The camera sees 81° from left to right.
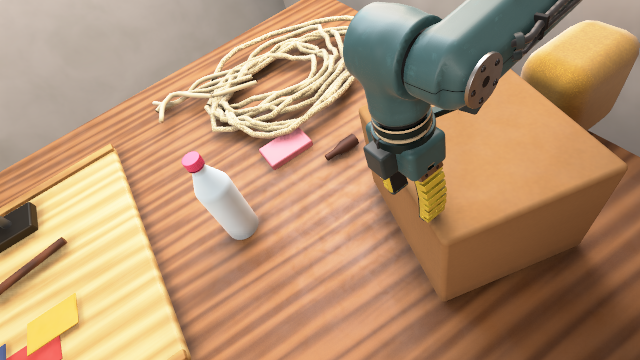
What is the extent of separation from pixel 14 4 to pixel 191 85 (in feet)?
5.013

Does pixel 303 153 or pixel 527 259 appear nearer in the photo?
pixel 527 259

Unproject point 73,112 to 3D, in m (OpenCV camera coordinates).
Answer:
(-1.615, -0.442, 2.440)

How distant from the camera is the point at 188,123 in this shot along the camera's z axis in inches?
44.00

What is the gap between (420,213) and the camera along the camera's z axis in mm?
480

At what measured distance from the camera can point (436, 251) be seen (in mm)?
518

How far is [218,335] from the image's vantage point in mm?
699

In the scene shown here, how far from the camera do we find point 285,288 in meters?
0.723

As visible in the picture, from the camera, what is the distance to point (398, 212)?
2.232 ft

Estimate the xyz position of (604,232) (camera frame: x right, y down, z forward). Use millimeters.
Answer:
(490, 91, 642)

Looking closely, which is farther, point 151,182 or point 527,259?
point 151,182

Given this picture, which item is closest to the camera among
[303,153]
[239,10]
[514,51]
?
[514,51]

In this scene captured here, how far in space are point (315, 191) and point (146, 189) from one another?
1.547ft

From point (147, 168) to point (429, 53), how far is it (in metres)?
0.949

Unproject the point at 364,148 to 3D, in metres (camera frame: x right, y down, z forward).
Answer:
(0.049, -0.035, 0.412)

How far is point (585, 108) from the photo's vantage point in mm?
656

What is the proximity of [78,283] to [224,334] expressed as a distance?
380mm

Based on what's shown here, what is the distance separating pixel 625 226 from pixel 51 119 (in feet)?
9.490

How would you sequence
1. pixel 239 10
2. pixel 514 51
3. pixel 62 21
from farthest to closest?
pixel 239 10, pixel 62 21, pixel 514 51

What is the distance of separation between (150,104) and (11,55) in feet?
5.001

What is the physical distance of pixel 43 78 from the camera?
2.239m

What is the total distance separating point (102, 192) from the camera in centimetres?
98.5
